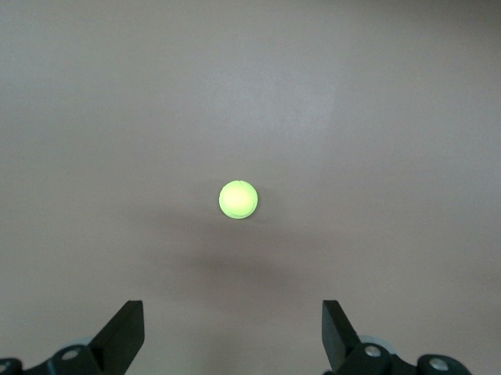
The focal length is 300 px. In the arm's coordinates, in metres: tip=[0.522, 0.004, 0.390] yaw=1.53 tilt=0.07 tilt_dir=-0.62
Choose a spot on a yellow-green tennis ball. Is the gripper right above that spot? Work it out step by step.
Yellow-green tennis ball: at (239, 194)
Spot straight below the gripper: (255, 196)
Gap right in the picture: about -0.026 m
Gap up in the picture: about 0.006 m
Picture right, in the arm's axes = (cos(yaw), sin(yaw)) = (cos(1.53), sin(1.53)) = (0.041, 0.999)
Picture up, in the arm's axes = (-sin(yaw), cos(yaw)) = (-0.999, 0.041)
Move = gap right * picture right + gap up * picture up = -0.026 * (0.041, 0.999) + 0.006 * (-0.999, 0.041) = (-0.007, -0.026) m
Goal = tip + move = (0.522, 0.004) + (-0.007, -0.026) = (0.515, -0.022) m
Distance to move = sqrt((-0.007)^2 + (-0.026)^2) = 0.027 m
Lined up (within 0.02 m)? 0.027 >= 0.02, so no
